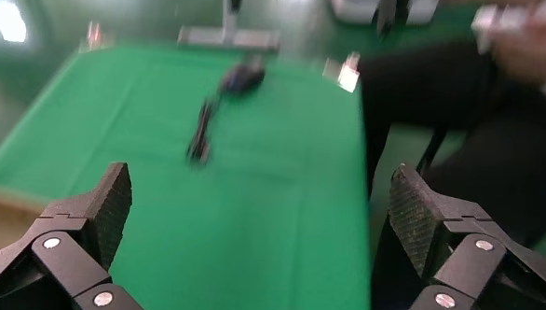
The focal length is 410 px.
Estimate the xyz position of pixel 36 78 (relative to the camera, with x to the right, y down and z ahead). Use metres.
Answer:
(-1.200, -0.387, 1.948)

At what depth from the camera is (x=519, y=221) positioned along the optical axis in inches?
26.87

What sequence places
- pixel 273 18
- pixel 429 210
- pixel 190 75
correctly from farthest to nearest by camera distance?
pixel 273 18 → pixel 190 75 → pixel 429 210

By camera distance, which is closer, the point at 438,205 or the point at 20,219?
the point at 438,205

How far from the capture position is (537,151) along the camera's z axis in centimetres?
66.4

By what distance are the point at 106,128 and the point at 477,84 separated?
684 mm

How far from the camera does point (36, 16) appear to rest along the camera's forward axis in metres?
2.366

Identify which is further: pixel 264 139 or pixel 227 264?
pixel 264 139

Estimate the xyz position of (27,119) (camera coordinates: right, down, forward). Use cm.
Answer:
(-42.6, -6.2, 66.4)

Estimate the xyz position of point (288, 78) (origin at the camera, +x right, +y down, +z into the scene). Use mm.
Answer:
(29, -156, 842)

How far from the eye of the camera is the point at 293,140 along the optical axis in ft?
2.352

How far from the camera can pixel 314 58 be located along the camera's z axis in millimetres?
2267

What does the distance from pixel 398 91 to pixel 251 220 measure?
445mm

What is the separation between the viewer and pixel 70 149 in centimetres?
62.9

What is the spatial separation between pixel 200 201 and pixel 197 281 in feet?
0.419

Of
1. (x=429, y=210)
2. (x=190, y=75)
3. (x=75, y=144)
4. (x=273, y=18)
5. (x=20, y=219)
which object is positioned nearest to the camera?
(x=429, y=210)

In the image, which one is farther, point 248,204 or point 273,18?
point 273,18

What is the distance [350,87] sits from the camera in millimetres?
836

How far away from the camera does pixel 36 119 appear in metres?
0.664

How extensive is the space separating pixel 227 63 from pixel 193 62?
7.3 centimetres

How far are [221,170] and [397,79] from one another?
42.7cm

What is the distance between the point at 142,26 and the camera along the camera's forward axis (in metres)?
2.384

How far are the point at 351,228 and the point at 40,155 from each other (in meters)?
0.494
